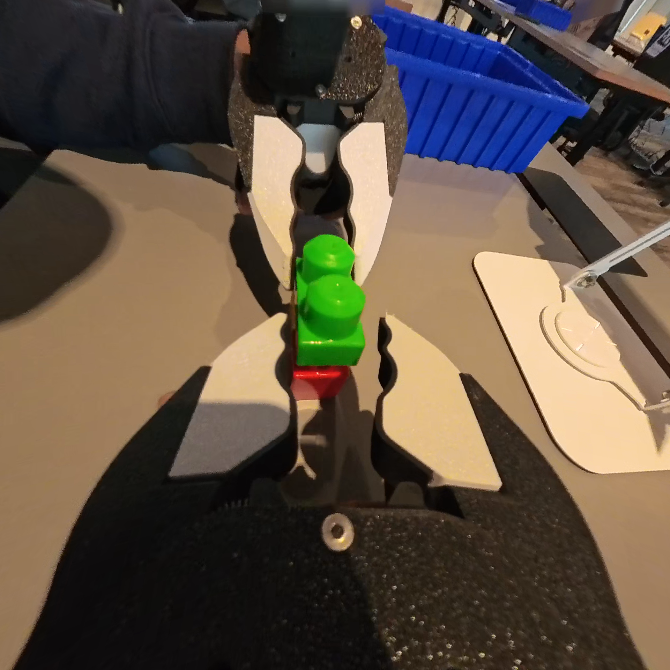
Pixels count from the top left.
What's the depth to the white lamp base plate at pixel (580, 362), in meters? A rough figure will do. 0.25 meters
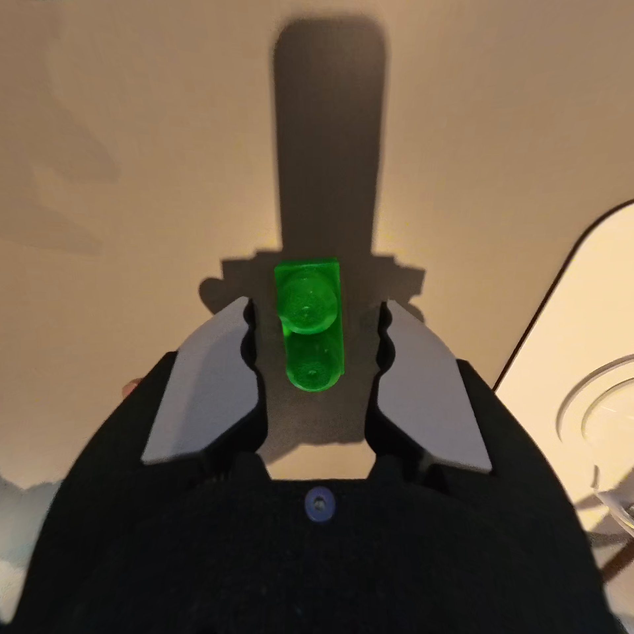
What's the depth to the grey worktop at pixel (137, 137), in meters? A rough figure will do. 0.13 meters
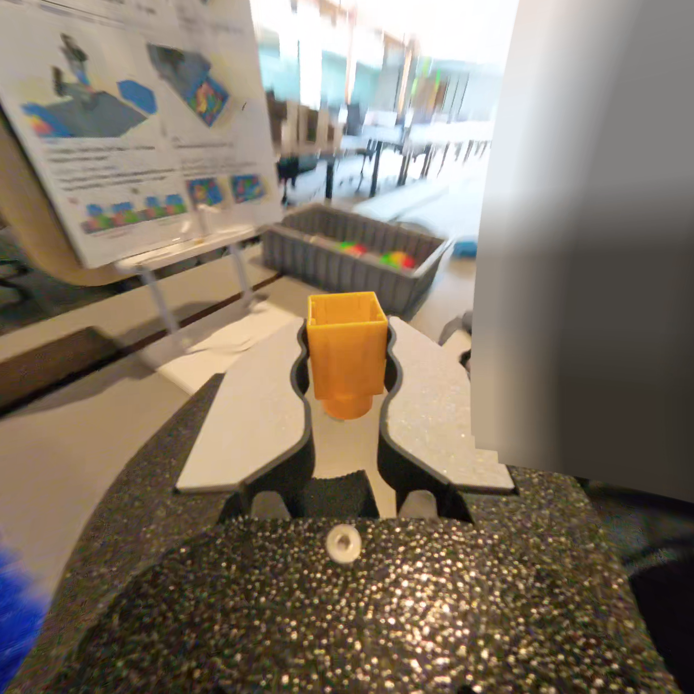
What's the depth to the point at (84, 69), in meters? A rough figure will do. 0.27 meters
